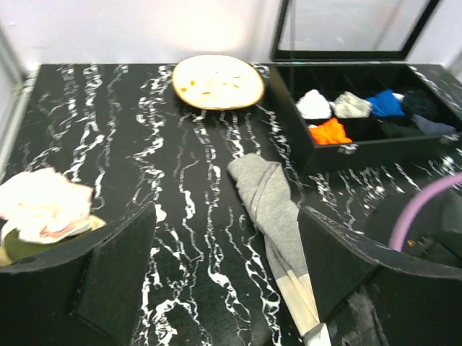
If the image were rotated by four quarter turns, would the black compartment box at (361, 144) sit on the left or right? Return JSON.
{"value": "right"}
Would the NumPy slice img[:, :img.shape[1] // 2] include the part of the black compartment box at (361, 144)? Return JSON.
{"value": "no"}
